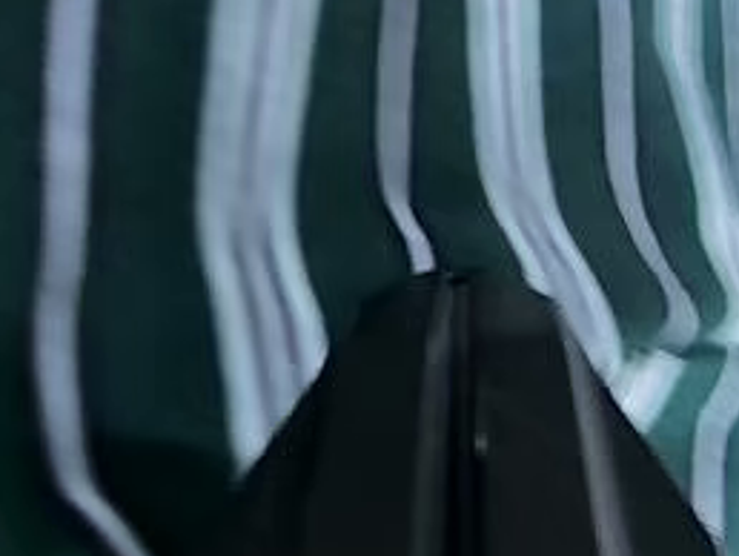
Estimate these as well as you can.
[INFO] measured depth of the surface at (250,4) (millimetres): 109
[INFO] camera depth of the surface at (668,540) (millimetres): 63
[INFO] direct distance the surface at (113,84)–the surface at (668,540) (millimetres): 82
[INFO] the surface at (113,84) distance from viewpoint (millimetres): 108
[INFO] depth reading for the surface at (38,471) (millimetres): 103
